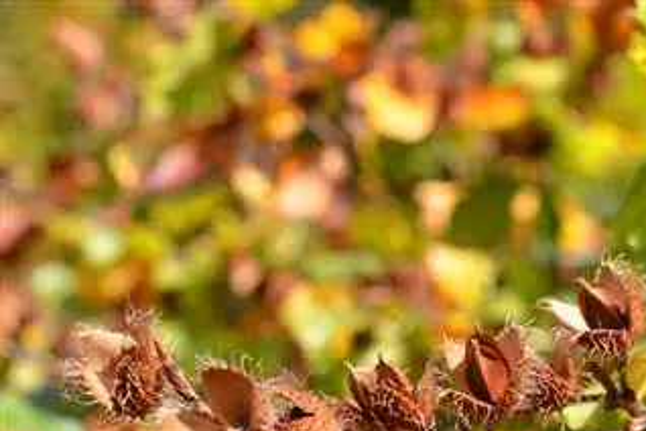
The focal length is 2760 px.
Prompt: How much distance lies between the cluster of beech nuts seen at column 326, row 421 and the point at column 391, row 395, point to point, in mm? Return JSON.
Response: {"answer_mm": 15}

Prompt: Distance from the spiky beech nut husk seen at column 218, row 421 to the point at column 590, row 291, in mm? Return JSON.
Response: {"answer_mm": 86}

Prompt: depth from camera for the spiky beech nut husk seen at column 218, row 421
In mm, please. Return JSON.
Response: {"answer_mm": 551}

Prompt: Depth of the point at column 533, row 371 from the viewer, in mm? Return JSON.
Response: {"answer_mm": 573}

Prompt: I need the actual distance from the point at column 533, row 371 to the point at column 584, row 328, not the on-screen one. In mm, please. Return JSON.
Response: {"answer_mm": 17}

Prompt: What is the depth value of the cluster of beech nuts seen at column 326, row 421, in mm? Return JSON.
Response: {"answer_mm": 553}

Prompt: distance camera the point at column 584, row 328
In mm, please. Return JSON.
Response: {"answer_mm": 582}

